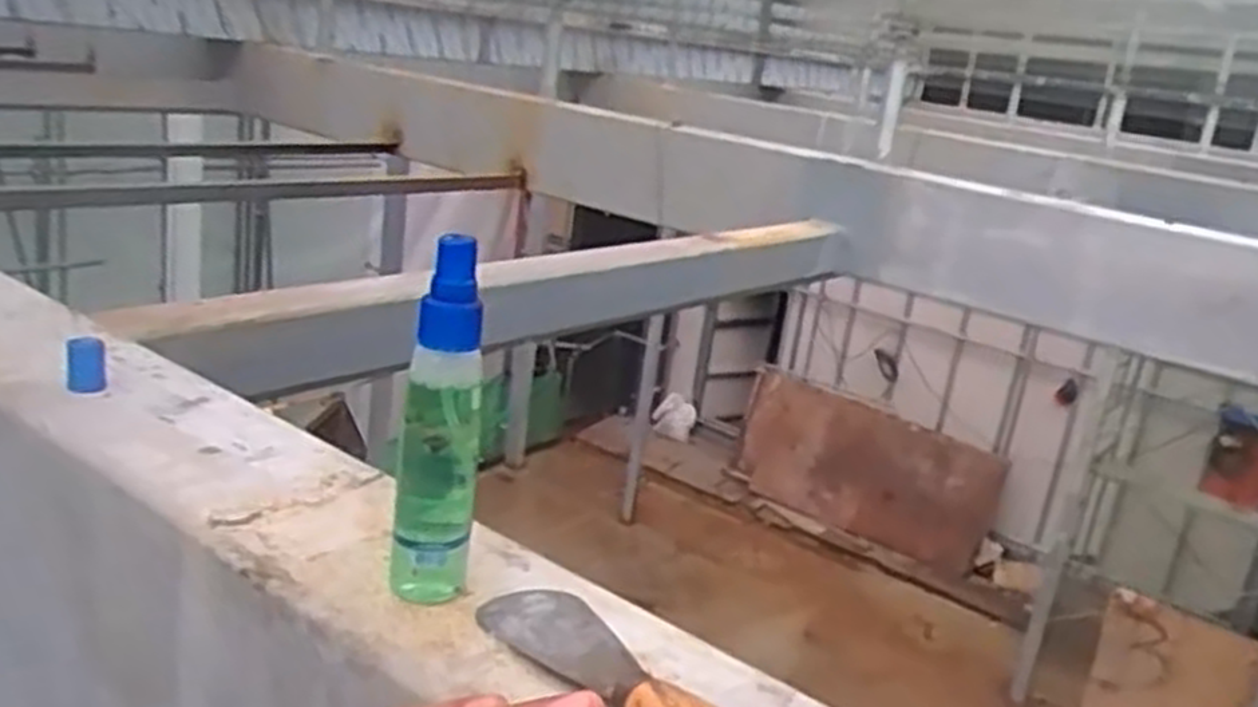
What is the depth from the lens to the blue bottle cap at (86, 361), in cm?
53.1
